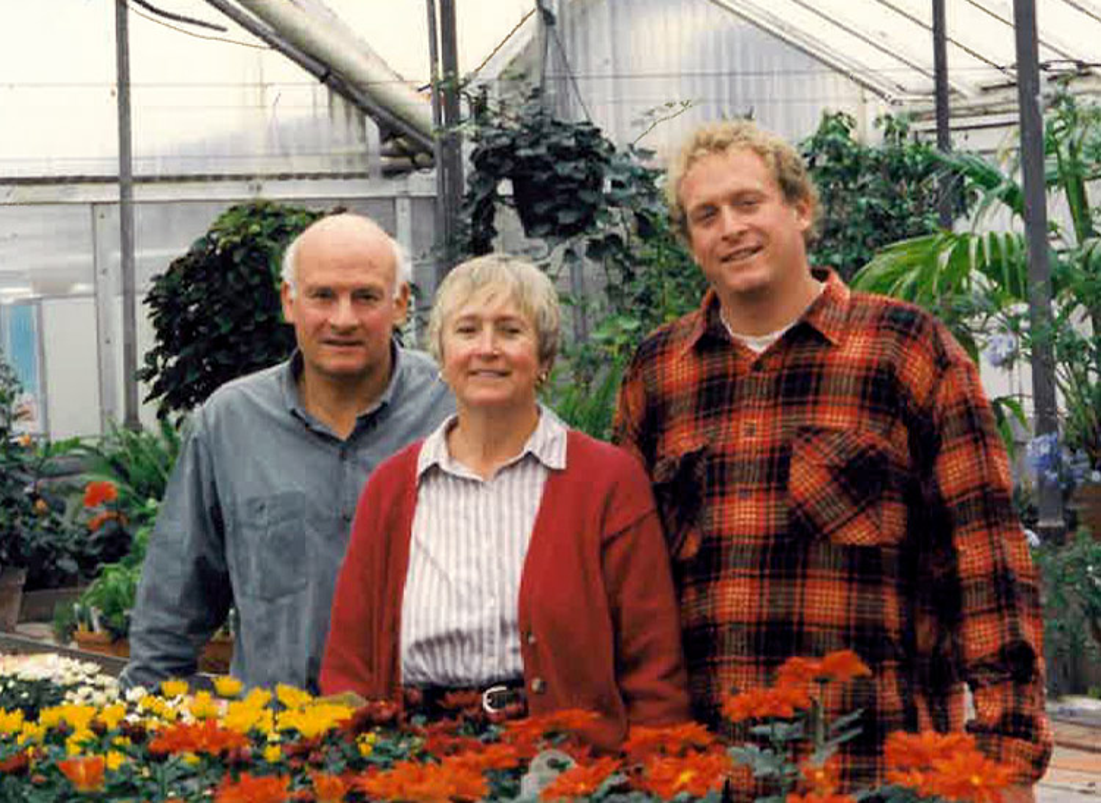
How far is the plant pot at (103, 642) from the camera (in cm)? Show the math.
Endpoints: (73, 637), (128, 649)
Actual size ≈ 22.5 cm
Apparent size = √((128 − 73)² + (649 − 637)²) = 56 px
Focal length ≈ 2370 px
Distance from the camera = focal length × actual size ÷ apparent size = 2370 × 22.5 ÷ 56 = 952.2 cm
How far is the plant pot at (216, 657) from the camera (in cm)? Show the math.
Endpoints: (216, 637), (216, 674)
Actual size ≈ 13.4 cm
Apparent size = 674 − 637 = 37 px
Distance from the camera = focal length × actual size ÷ apparent size = 2370 × 13.4 ÷ 37 = 858.3 cm
